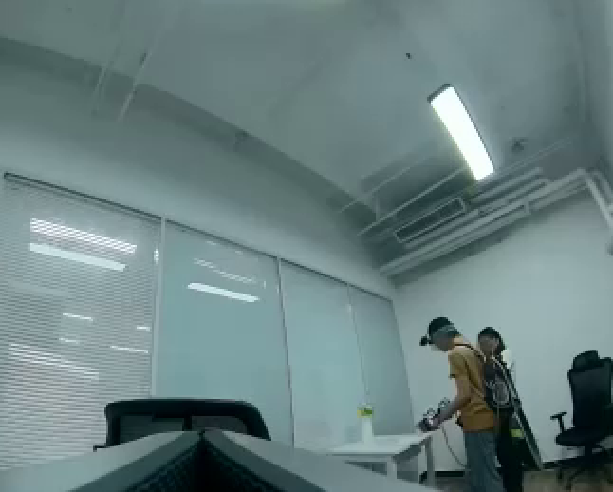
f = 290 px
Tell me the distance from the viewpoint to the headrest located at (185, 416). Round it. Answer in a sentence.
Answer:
It's 0.4 m away.
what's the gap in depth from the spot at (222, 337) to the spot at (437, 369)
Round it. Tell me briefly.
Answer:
Just about 1.5 m.
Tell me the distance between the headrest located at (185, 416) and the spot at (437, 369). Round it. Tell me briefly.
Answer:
3.5 m
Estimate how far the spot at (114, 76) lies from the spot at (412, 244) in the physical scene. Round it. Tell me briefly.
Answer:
3.4 m
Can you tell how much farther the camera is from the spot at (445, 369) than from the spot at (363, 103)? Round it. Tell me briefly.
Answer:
Just about 0.6 m.
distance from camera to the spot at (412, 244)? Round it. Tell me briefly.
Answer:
Close to 3.5 m.
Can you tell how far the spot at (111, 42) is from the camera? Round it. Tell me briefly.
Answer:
Somewhere near 1.5 m.
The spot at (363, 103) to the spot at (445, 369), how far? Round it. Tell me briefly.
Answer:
~2.8 m
